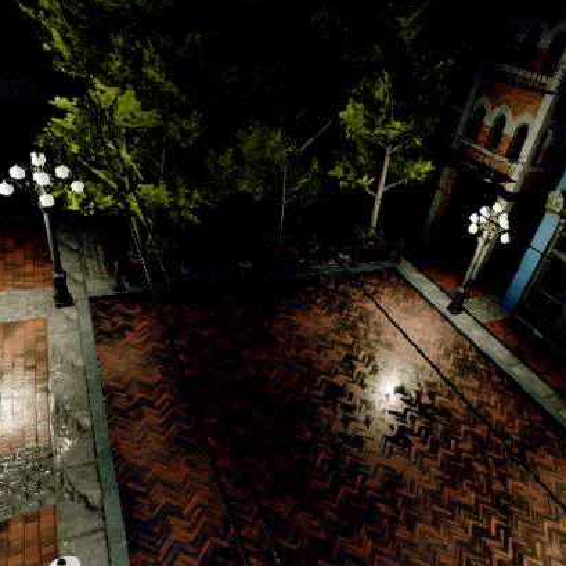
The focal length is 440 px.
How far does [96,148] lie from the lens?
383 inches

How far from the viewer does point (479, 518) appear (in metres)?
7.84

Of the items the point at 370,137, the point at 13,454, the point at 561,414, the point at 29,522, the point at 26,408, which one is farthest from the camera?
the point at 370,137

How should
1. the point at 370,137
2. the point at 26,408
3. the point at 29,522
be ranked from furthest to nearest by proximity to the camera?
the point at 370,137 → the point at 26,408 → the point at 29,522

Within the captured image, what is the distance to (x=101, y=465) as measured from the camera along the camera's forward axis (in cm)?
803

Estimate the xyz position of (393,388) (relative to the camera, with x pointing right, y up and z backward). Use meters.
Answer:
(2.79, -2.63, -10.57)

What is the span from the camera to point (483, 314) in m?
13.6

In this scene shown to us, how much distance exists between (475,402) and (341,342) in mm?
3770

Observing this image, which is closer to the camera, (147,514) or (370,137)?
(147,514)

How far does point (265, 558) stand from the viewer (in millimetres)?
7019

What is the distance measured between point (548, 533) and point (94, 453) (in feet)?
28.2

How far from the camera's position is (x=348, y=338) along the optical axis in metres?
12.0

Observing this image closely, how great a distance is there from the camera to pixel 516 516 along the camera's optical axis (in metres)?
7.93

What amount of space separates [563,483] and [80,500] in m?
9.40

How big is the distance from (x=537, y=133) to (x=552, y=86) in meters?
1.29

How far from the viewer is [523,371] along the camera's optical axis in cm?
1145

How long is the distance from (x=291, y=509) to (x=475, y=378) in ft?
20.6

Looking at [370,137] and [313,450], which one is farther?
[370,137]

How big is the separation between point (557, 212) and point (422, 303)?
4.74m

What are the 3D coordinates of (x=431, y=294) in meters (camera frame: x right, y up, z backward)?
(5.03, -0.41, -14.31)

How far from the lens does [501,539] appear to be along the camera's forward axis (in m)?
7.52

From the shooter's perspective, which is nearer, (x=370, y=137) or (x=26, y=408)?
(x=26, y=408)

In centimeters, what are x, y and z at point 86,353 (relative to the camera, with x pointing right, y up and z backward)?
(-419, -159, -1028)
